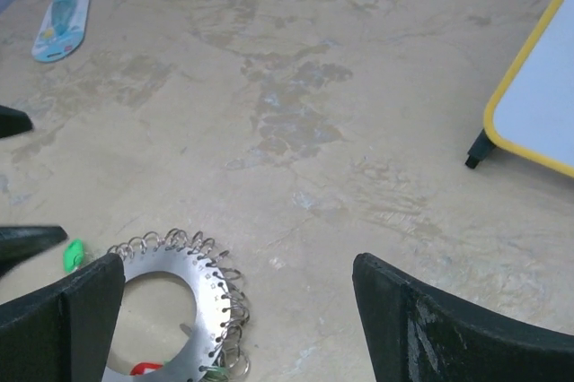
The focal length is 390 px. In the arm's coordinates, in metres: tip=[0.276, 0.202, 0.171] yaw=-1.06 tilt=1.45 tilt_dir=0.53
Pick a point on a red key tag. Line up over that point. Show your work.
Red key tag: at (143, 368)
Going straight down, the gripper lands at: (290, 355)
Gap right in the image ≈ -0.113 m
Gap up in the image ≈ -0.004 m
Image right, in the arm's axes = (cos(yaw), sin(yaw)) = (cos(-1.06), sin(-1.06)) = (0.489, -0.872)
Image up, in the arm's axes = (-sin(yaw), cos(yaw)) = (0.872, 0.489)
Move = gap right × image right + gap up × image up = -0.113 × (0.489, -0.872) + (-0.004) × (0.872, 0.489) = (-0.059, 0.097) m
Goal = tip + move = (0.276, 0.202) + (-0.059, 0.097) = (0.217, 0.299) m
Distance to move = √((-0.059)² + 0.097²) = 0.114 m
Lined up before the move (within 0.02 m)? 0.114 ≥ 0.02, so no
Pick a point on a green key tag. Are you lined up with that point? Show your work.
Green key tag: at (72, 256)
Going straight down, the gripper lands at: (290, 355)
Gap right in the image ≈ -0.192 m
Gap up in the image ≈ 0.096 m
Image right, in the arm's axes = (cos(yaw), sin(yaw)) = (cos(-1.06), sin(-1.06)) = (0.489, -0.872)
Image up, in the arm's axes = (-sin(yaw), cos(yaw)) = (0.872, 0.489)
Move = gap right × image right + gap up × image up = -0.192 × (0.489, -0.872) + 0.096 × (0.872, 0.489) = (-0.010, 0.214) m
Goal = tip + move = (0.276, 0.202) + (-0.010, 0.214) = (0.266, 0.416) m
Distance to move = √((-0.010)² + 0.214²) = 0.214 m
Lined up (within 0.02 m)? 0.214 ≥ 0.02, so no
